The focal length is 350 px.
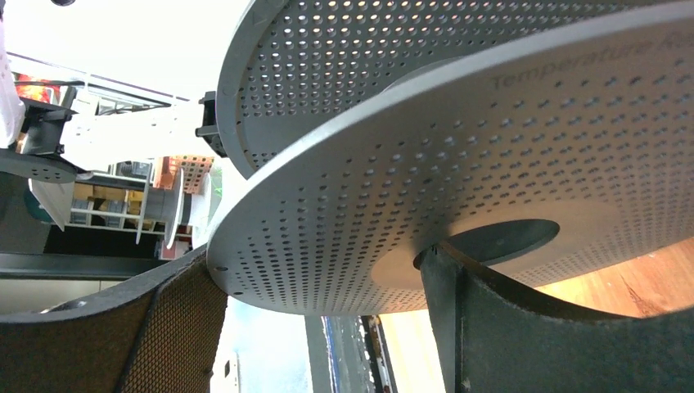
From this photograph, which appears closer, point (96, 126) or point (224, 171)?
point (96, 126)

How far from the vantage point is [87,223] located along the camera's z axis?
4.243 metres

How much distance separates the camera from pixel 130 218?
4392mm

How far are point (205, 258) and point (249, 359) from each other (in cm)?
60.4

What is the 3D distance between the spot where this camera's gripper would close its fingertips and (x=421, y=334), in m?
0.183

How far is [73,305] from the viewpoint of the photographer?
0.235 feet

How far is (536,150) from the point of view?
0.248 ft

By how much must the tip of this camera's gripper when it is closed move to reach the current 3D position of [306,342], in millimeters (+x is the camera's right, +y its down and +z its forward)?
(-41, 168, 296)

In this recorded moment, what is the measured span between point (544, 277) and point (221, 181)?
710mm

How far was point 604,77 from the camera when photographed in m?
0.060

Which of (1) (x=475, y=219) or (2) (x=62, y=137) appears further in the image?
(2) (x=62, y=137)

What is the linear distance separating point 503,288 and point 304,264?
0.057 meters

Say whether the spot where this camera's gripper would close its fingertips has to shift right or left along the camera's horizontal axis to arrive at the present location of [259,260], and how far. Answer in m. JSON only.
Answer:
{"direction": "left", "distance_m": 0.019}

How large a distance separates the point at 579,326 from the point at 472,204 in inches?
1.86

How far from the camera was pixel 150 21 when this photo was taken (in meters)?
0.639

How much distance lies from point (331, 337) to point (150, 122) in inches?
13.74

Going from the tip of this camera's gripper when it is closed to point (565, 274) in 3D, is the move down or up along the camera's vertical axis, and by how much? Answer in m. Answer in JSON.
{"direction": "down", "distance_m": 0.019}

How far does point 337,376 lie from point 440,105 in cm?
38.0

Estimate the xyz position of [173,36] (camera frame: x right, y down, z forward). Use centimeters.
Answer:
(-32.5, -30.3, 66.9)

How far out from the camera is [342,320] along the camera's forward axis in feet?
1.276

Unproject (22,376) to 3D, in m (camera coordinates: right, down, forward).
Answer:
(-0.048, 0.027, 0.052)

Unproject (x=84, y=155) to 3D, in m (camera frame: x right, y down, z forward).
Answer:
(-0.340, -0.051, 0.458)

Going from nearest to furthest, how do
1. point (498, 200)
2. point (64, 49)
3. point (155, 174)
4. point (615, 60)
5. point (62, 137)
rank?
point (615, 60) → point (498, 200) → point (62, 137) → point (64, 49) → point (155, 174)

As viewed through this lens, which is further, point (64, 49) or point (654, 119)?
point (64, 49)

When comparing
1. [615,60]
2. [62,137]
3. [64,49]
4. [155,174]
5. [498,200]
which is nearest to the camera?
[615,60]

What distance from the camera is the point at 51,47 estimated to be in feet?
2.114

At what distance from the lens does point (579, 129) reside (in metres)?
0.072
